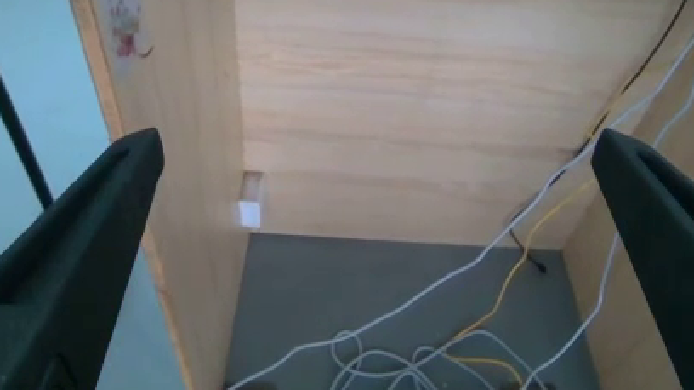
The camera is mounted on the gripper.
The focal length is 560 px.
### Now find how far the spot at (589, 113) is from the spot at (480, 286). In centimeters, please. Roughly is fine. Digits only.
46

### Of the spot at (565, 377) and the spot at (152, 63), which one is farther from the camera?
spot at (565, 377)

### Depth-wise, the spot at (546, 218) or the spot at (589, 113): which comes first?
spot at (589, 113)

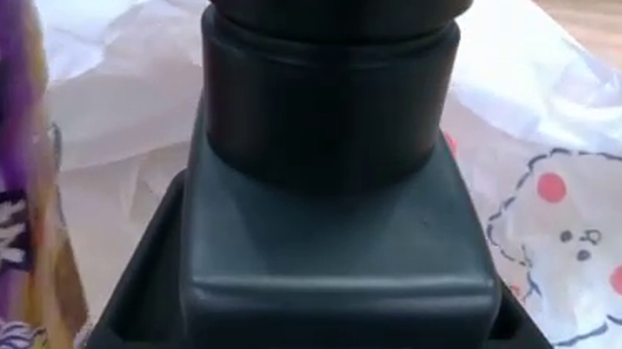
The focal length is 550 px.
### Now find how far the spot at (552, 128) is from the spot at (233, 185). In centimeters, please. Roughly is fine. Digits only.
16

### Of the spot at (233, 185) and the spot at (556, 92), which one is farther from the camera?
spot at (556, 92)

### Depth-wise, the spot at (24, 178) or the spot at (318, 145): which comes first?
spot at (318, 145)

